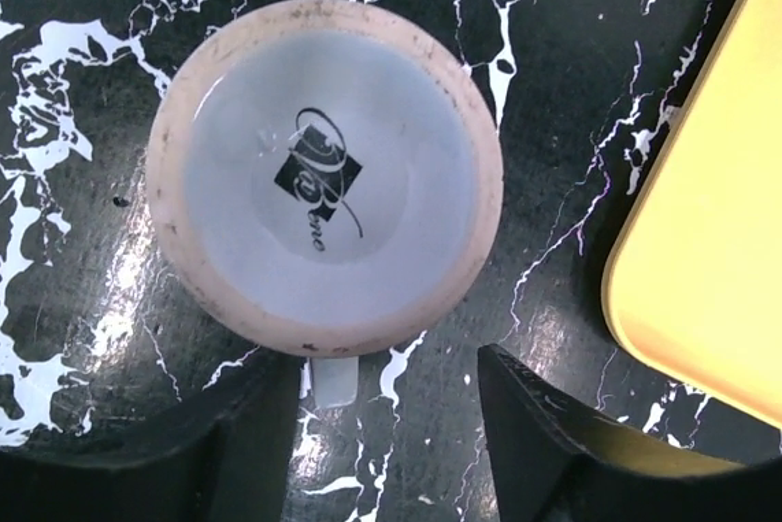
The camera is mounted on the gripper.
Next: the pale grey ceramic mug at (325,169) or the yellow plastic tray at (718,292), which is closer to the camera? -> The pale grey ceramic mug is closer to the camera.
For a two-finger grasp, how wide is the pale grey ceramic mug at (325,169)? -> Roughly 6.5 cm.
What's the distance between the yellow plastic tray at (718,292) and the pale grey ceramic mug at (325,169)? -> About 20.1 cm, straight-line.
